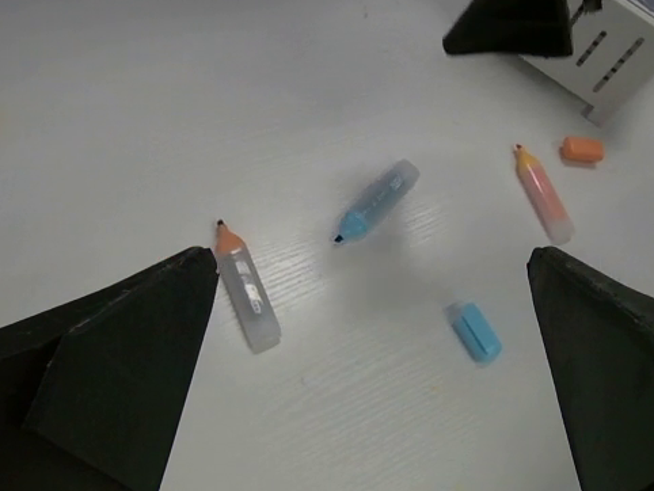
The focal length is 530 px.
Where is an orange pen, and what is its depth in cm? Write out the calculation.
Location: (540, 190)
Edges: (518, 146), (566, 242)
Span in pixels = √((566 − 518)² + (242 − 146)²) = 107 px
Real span ≈ 10.3 cm
Depth = focal length × real span / span in pixels = 530 × 10.3 / 107 = 51.0 cm
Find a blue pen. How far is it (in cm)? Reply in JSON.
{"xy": [383, 194], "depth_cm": 46.0}
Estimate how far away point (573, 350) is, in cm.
11.7
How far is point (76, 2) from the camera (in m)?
0.472
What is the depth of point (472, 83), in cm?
55.8
